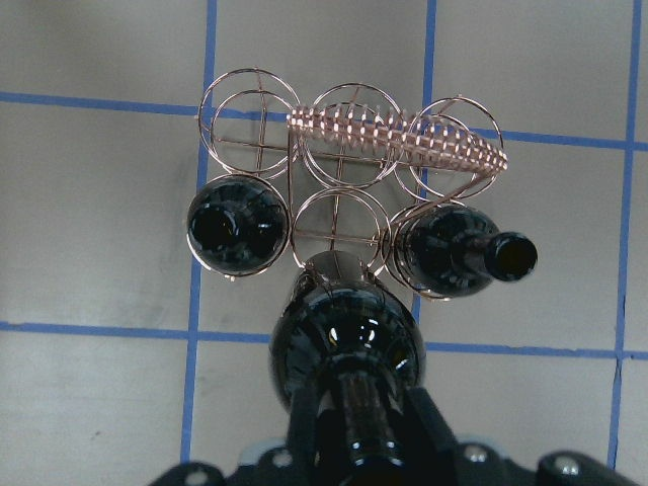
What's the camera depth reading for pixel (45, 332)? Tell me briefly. Measured from the camera, pixel (45, 332) is 0.488m away.
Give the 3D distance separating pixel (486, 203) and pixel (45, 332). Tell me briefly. The vector from pixel (486, 203) to pixel (45, 332) has a length of 0.491m.
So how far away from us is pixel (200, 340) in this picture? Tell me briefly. Looking through the camera, pixel (200, 340) is about 0.499m away.
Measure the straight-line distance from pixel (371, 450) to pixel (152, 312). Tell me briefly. distance from pixel (371, 450) to pixel (152, 312) is roughly 0.424m
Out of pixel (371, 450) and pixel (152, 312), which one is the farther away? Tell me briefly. In this photo, of pixel (371, 450) and pixel (152, 312), the more distant one is pixel (152, 312).
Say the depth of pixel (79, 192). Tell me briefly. Along the camera's viewing axis, pixel (79, 192) is 0.488m out.
